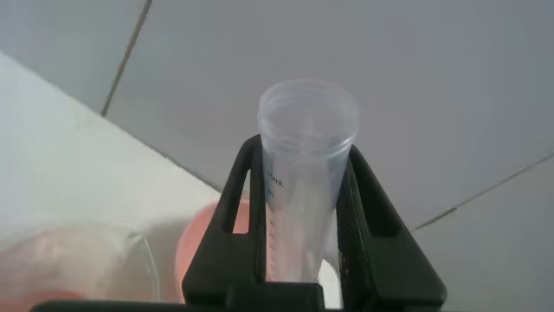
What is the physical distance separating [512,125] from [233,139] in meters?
0.285

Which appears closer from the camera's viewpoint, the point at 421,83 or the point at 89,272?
the point at 89,272

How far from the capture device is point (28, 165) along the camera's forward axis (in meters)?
0.247

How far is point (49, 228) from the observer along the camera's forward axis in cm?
22.8

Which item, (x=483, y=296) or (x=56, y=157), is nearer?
(x=56, y=157)

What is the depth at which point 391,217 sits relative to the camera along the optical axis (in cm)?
8.3

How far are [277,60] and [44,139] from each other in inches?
9.39

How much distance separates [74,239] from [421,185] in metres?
0.353

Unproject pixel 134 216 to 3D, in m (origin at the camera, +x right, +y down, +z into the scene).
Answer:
(-0.140, 0.057, 0.280)

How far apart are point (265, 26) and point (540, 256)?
444 millimetres

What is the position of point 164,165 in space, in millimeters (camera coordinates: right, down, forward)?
(-134, 8, 343)

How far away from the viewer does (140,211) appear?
0.943 ft

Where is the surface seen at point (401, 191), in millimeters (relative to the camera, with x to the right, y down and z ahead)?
(150, 38, 333)

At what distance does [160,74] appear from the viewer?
0.289 meters

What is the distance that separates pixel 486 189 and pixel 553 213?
0.085 meters

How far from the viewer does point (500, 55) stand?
238mm

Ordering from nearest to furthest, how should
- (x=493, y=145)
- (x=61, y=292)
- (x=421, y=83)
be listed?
(x=61, y=292), (x=421, y=83), (x=493, y=145)

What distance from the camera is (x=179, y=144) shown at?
0.337m

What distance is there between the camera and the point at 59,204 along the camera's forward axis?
0.243 m

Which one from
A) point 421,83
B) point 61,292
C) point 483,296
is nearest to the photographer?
point 61,292

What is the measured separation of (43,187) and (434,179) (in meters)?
0.392

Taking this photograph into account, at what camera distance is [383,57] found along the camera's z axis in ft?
0.825

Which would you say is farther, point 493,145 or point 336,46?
point 493,145
